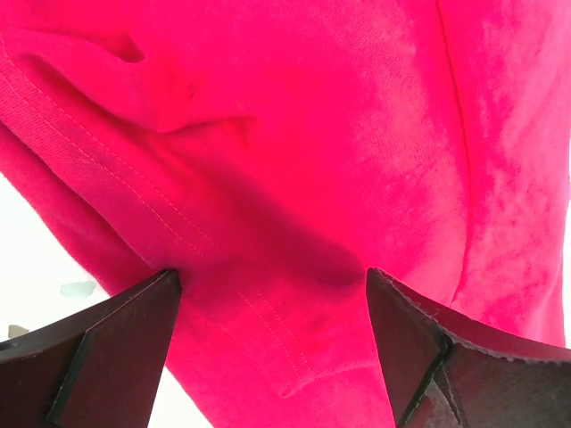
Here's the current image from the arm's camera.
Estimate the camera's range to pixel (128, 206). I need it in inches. 4.7 inches
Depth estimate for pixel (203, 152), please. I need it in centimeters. 12.2 centimeters
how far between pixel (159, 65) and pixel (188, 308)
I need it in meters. 0.093 meters
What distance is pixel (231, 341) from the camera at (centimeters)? 14.9 centimeters
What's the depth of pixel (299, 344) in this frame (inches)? 6.0 inches
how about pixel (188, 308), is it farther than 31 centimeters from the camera nope
